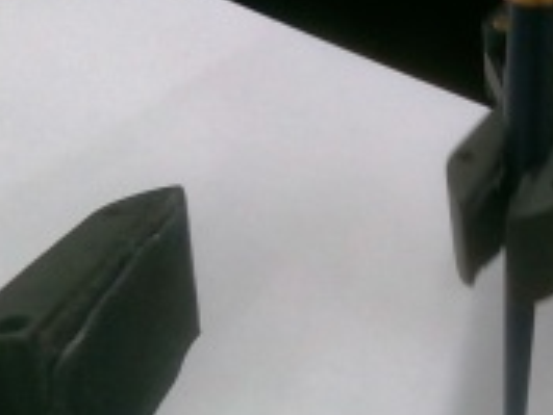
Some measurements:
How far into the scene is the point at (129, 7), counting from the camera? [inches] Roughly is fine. roughly 19 in
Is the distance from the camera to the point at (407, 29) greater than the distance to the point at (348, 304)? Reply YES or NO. YES
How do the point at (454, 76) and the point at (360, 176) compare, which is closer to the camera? the point at (360, 176)
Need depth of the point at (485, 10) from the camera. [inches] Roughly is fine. roughly 41 in
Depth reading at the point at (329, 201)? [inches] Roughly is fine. roughly 14 in
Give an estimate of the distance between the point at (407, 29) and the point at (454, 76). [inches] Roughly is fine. roughly 4 in
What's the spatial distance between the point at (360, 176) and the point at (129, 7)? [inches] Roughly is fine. roughly 9 in
